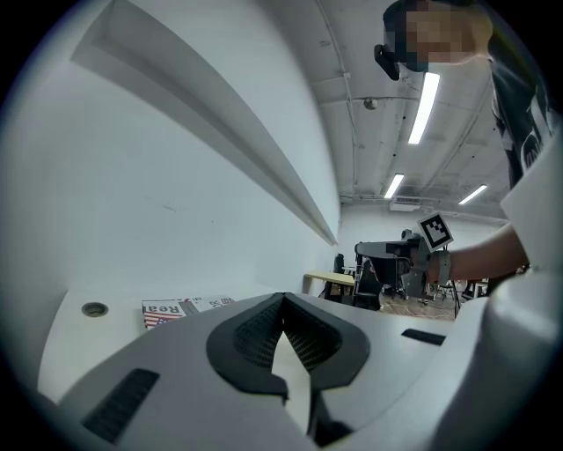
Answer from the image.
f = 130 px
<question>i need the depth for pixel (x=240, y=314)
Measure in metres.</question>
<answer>Its depth is about 0.072 metres.</answer>
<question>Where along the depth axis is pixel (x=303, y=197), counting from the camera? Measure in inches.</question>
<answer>Maybe 49.3 inches.</answer>
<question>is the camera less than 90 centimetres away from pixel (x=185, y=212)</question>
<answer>Yes.</answer>
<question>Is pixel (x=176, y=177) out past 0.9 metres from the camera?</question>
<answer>No.</answer>
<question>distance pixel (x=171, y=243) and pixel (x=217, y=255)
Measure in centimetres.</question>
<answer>Roughly 20.7 centimetres.</answer>
